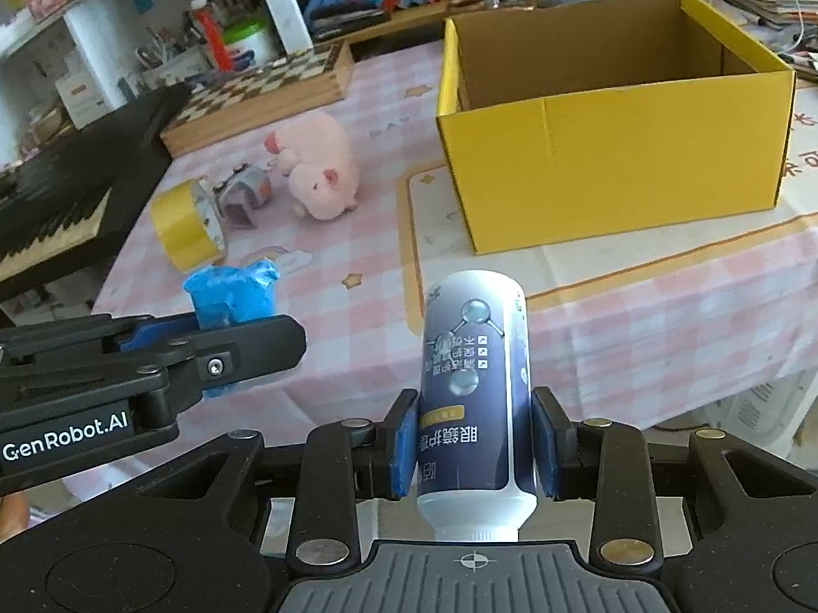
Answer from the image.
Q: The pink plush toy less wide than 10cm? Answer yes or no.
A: yes
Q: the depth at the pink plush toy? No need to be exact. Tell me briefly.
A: Somewhere near 44cm.
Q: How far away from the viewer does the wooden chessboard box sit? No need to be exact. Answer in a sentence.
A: I'd say 63cm.
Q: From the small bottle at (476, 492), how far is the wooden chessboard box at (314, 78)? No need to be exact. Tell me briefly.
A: ~65cm
